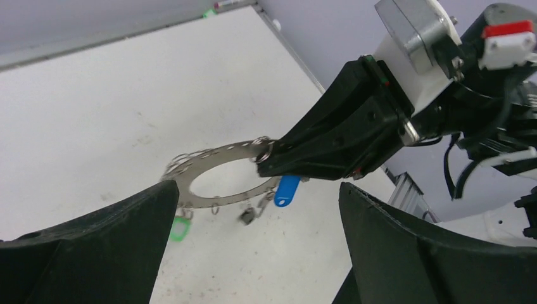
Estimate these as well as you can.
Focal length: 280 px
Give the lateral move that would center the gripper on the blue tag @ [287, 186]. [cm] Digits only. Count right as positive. +2.6
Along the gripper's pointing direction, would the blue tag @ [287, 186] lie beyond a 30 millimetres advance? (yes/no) yes
